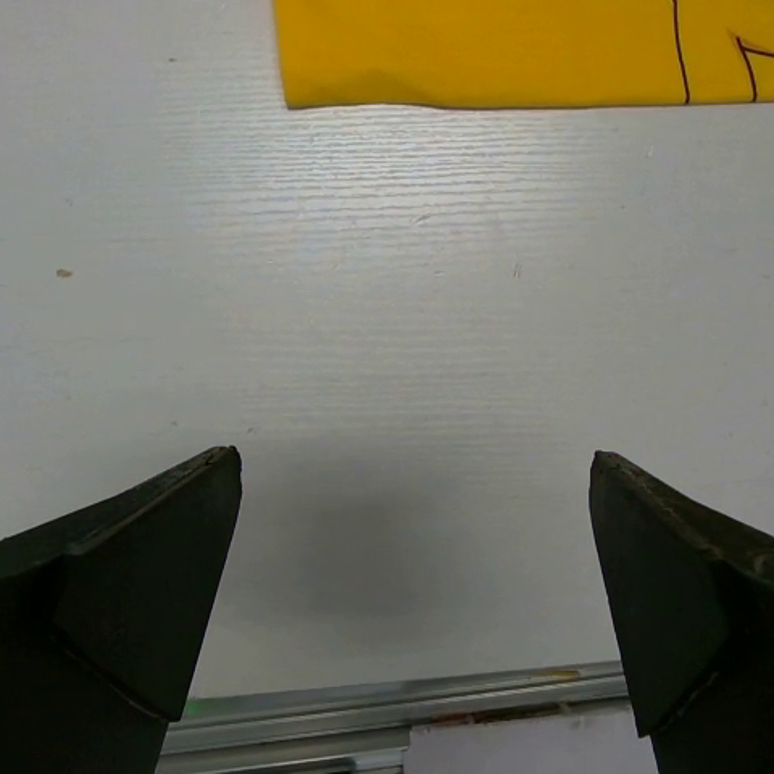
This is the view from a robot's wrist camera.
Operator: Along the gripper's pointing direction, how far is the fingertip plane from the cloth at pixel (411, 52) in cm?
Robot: 20.4 cm
